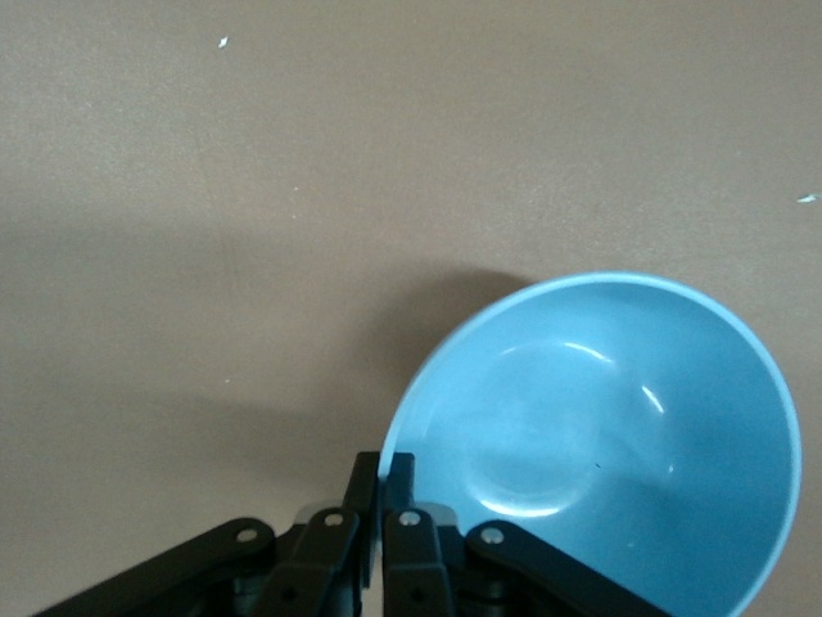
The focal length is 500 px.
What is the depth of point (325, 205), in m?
0.187
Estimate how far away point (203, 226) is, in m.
0.185
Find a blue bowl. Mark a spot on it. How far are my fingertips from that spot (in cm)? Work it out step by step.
Where the fingertips would meet: at (383, 502), depth ≈ 16.4 cm
Blue bowl: at (606, 411), depth ≈ 18.8 cm
Ahead = object depth − fingertip depth = 18.8 − 16.4 = 2.4 cm
Right of the fingertips ≈ 8.3 cm
Down from the fingertips ≈ -2.5 cm
Total distance = √(ahead² + right² + down²) = √(2.4² + 8.3² + (-2.5)²) = 9.0 cm
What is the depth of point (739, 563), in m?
0.157
